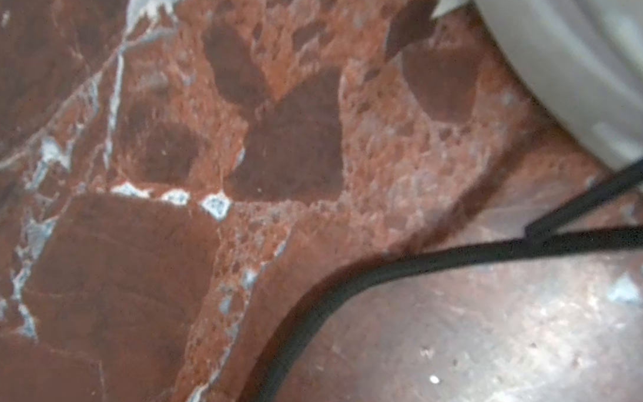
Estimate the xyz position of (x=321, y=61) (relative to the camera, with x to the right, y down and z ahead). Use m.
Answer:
(-0.001, -0.027, 0.092)

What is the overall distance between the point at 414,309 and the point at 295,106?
5.0cm

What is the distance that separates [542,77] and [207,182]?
2.71 inches

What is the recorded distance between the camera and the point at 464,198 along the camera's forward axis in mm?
96

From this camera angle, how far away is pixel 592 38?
0.274 feet

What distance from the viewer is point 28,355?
0.08 m

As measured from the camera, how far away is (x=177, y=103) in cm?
8.8

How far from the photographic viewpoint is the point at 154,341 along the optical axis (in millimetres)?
86

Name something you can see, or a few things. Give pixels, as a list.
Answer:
- black lace [308,305]

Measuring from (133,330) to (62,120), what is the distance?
0.05m

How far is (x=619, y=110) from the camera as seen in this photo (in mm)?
87

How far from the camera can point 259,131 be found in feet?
0.30

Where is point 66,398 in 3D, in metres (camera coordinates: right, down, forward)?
(-0.063, 0.046, 0.083)

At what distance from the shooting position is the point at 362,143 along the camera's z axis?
9.3cm
